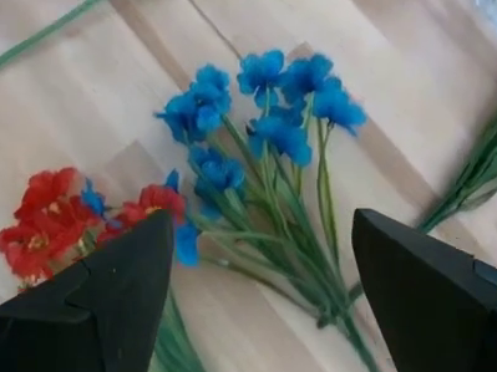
Which direction would be a mistaken instruction for sliding from the red spray at pixel (62, 214) over to the blue spray at pixel (280, 136) in this image, left or right?
Left.
Would the NumPy slice img[:, img.shape[1] // 2:] include the red spray at pixel (62, 214)?
No.
